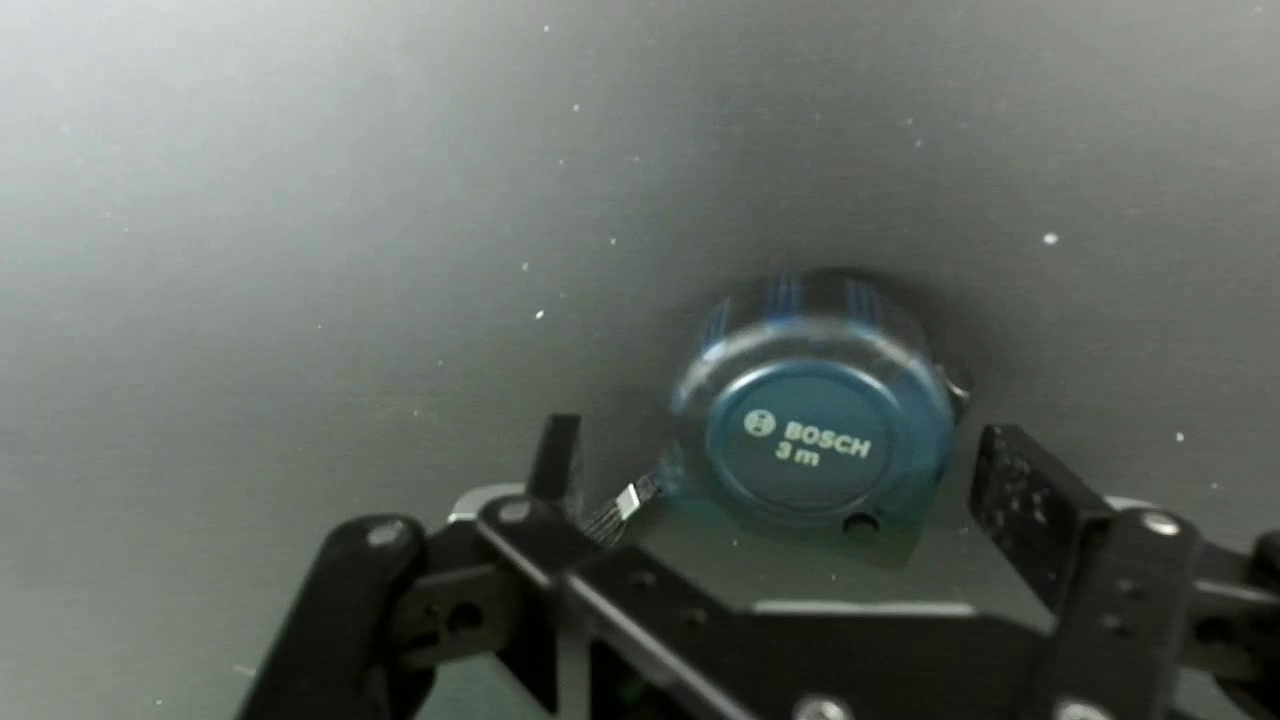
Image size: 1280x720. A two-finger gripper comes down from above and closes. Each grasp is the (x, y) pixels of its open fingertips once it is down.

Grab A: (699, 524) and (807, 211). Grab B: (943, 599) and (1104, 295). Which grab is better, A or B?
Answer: A

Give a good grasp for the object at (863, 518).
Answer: [[635, 363], [976, 430]]

